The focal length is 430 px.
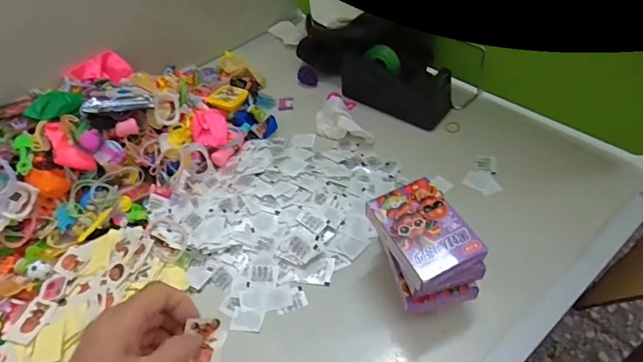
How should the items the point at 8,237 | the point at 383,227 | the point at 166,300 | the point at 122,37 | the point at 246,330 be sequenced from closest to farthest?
the point at 166,300, the point at 383,227, the point at 246,330, the point at 8,237, the point at 122,37

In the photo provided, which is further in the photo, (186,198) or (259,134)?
(259,134)

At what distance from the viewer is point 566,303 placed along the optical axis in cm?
40.8

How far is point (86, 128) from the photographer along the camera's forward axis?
1.698 ft

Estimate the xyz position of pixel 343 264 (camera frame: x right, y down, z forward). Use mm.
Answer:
(23, 89, 461)

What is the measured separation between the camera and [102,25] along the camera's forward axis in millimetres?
669

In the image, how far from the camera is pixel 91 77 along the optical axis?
2.007ft

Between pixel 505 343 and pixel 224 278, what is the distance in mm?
283

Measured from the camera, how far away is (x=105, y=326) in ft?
0.897

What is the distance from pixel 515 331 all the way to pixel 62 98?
56.7 cm

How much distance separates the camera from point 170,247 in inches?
18.81

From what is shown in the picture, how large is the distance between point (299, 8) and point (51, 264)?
60.9 cm

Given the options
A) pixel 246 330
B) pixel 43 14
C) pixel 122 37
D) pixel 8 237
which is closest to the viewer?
pixel 246 330

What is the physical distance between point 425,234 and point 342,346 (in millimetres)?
141

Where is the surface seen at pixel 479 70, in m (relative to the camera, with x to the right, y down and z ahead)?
(0.222, -0.154, 0.608)

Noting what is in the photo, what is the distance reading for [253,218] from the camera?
482 millimetres

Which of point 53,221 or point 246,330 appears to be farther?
point 53,221

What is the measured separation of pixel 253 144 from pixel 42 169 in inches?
9.66

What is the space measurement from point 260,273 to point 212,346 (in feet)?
0.425

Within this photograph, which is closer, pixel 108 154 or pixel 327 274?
pixel 327 274

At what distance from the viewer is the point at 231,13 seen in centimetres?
79.8

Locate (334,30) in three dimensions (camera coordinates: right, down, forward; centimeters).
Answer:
(2.0, -21.9, 63.1)

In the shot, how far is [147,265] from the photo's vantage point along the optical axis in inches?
18.24
